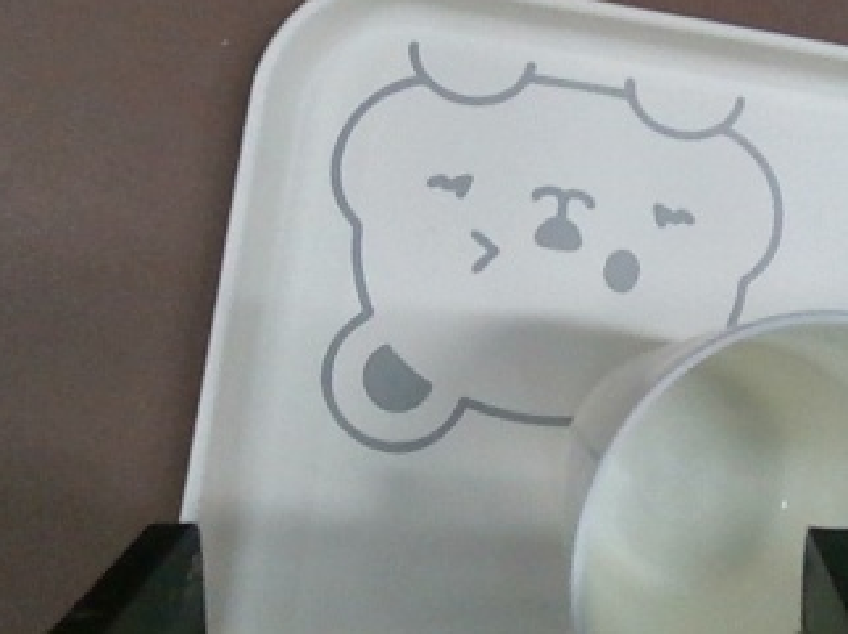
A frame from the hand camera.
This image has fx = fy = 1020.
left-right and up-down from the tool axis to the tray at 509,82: left 0.3 cm; up 8.2 cm
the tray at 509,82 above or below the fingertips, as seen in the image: above
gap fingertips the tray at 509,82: 11.2 cm
